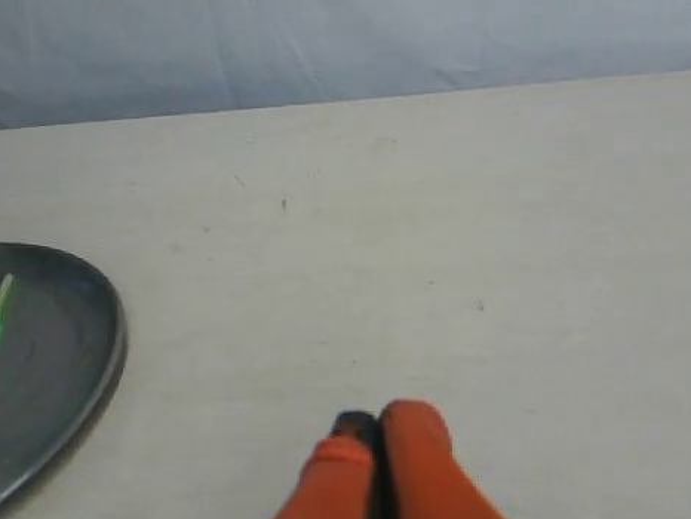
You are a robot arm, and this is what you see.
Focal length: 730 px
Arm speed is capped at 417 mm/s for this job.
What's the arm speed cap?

The arm speed cap is 417 mm/s.

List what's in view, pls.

Dark round dish, thin green item, orange gripper tips, pale tabletop, grey-blue backdrop

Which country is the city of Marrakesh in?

Marrakesh is in Morocco.

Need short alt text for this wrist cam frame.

Orange gripper tips above a pale, mostly bare tabletop

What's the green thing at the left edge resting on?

It's on the dark round dish.

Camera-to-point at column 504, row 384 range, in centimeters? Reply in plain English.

The point at column 504, row 384 is at a depth of 36.4 centimetres.

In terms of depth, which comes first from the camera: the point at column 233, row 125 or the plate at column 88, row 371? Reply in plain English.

Depth-wise, of the point at column 233, row 125 and the plate at column 88, row 371, the nearer is the plate at column 88, row 371.

